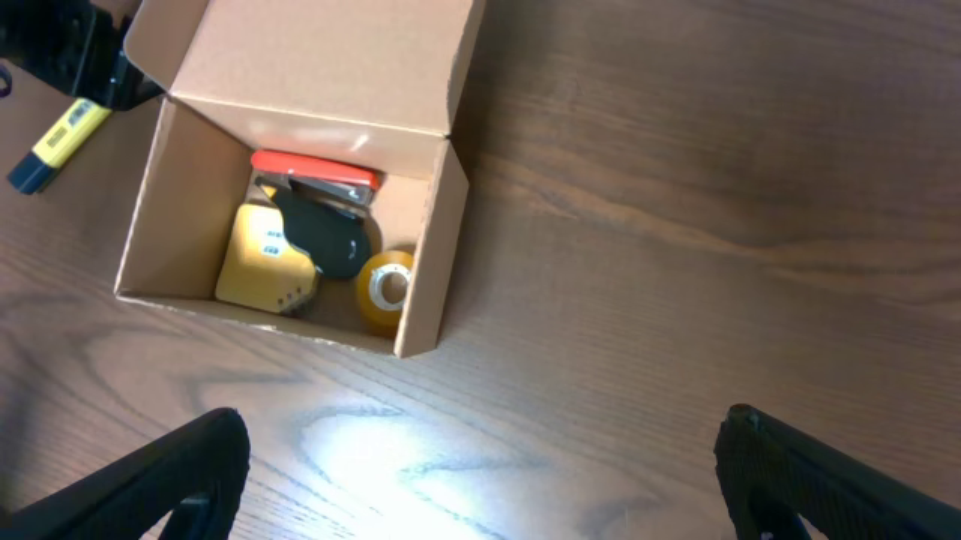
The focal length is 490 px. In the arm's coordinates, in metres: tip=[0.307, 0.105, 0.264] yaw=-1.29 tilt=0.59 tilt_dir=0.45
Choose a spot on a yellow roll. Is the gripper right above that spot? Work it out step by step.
Yellow roll: at (392, 263)
Going straight down, the gripper lands at: (520, 370)
Error right in the picture ≈ -0.094 m
Error up in the picture ≈ 0.079 m
Picture right, in the arm's axes = (cos(yaw), sin(yaw)) = (cos(-1.29), sin(-1.29)) = (0.277, -0.961)
Picture up, in the arm's axes = (-sin(yaw), cos(yaw)) = (0.961, 0.277)
Move = error right × picture right + error up × picture up = -0.094 × (0.277, -0.961) + 0.079 × (0.961, 0.277) = (0.050, 0.112) m
Goal = tip + move = (0.307, 0.105) + (0.050, 0.112) = (0.357, 0.217) m
Distance to move = √(0.050² + 0.112²) = 0.123 m
Lined up (within 0.02 m)? 0.123 ≥ 0.02, so no
